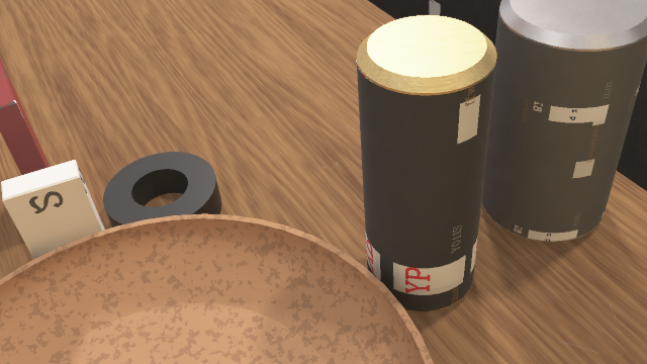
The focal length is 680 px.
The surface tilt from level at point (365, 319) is 40°.
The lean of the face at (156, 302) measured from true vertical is 70°.
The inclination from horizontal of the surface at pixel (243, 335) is 0°.
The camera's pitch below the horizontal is 42°.
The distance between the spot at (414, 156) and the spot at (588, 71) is 86 millimetres.
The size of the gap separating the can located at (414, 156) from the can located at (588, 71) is 26 millimetres.
